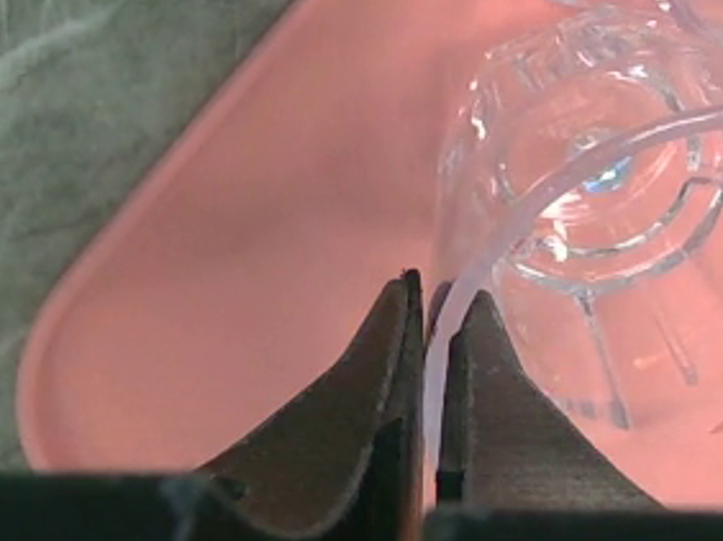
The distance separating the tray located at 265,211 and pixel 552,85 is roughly 0.076 m.
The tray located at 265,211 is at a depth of 0.216 m.
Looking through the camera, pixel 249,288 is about 0.219 m away.
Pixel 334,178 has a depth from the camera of 0.221 m.
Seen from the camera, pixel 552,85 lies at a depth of 0.237 m.
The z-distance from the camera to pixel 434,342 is 0.121 m.
